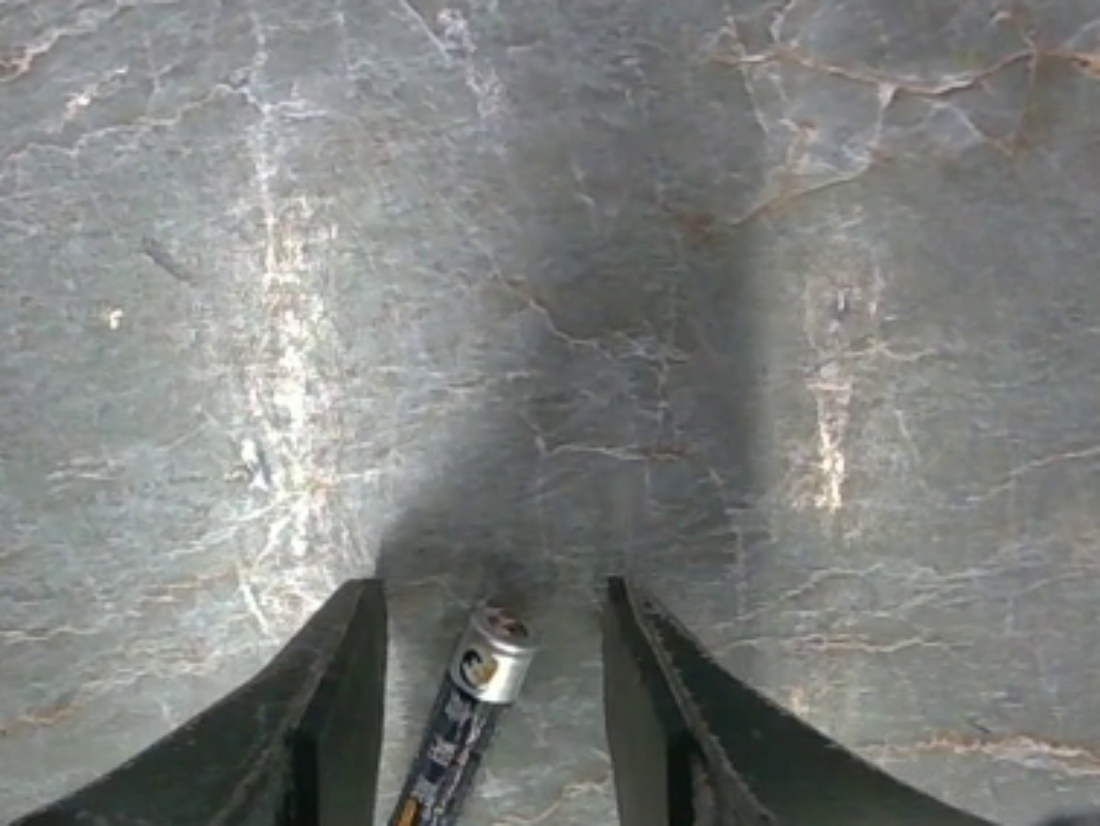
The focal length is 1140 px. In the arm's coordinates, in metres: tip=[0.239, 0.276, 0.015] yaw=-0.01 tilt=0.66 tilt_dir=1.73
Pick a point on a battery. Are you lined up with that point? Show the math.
Battery: at (484, 676)
Spot straight below the gripper: (493, 604)
Offset right in the picture ≈ -0.001 m
Offset up in the picture ≈ -0.008 m
Picture right, in the arm's axes = (cos(yaw), sin(yaw)) = (cos(-0.01), sin(-0.01)) = (1.000, -0.010)
Picture up, in the arm's axes = (-sin(yaw), cos(yaw)) = (0.010, 1.000)
Move = offset right × picture right + offset up × picture up = -0.001 × (1.000, -0.010) + (-0.008) × (0.010, 1.000) = (-0.001, -0.008) m
Target = tip + move = (0.239, 0.276) + (-0.001, -0.008) = (0.238, 0.268) m
Distance to move = √((-0.001)² + (-0.008)²) = 0.008 m
Lined up (within 0.02 m)? 0.008 < 0.02, so yes
